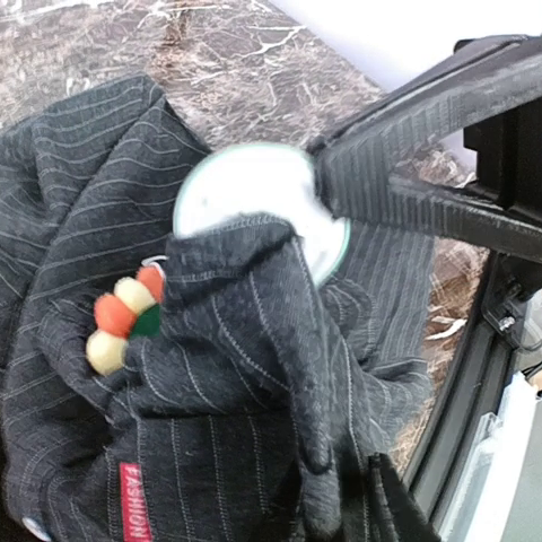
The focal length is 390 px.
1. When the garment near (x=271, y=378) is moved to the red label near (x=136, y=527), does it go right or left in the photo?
left
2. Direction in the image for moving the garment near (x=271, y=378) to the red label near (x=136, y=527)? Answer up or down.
down
